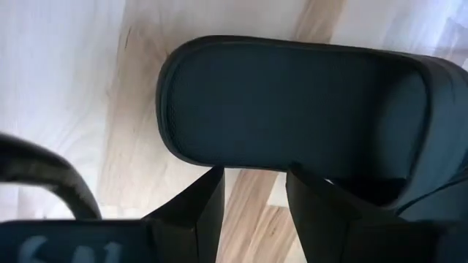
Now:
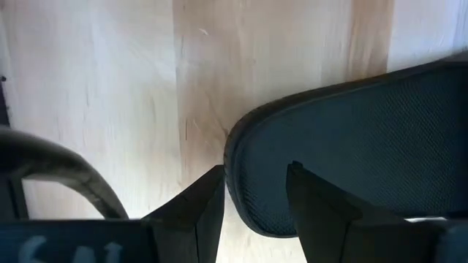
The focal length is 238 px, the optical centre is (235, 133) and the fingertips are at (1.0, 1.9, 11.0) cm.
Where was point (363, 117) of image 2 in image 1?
[294, 75]
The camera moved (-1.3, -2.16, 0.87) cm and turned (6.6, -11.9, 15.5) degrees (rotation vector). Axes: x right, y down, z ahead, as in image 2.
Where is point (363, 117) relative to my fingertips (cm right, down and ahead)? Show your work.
Same point in image 1: (294, 75)
Lens distortion: small
Corrected for the turn = (294, 75) rotated by (-6.6, 11.9, -15.5) degrees = (332, 79)
Parallax in y = 79 − 117 = -38 px
Pixels from centre = 79 − 133 = -54 px
Depth = (focal length × move down − pixels from centre × move ahead) ÷ parallax = (238 × (-2.16) − (-54) × 0.87) ÷ (-38) = (-514.08 − (-46.98)) ÷ (-38) = -467.1 ÷ (-38) = 12.3 cm
Right of the camera = (x − centre x) × depth ÷ focal length = (363 − 235) × 12.3 ÷ 238 = 6.6 cm
Down from the camera = (y − centre y) × depth ÷ focal length = (117 − 133) × 12.3 ÷ 238 = -0.8 cm
From the fingertips = (right, down, depth) − fingertips = (6.6, -0.8, 12.3) − (1.0, 1.9, 11.0) = (5.6, -2.7, 1.3) cm
Between the fingers? no
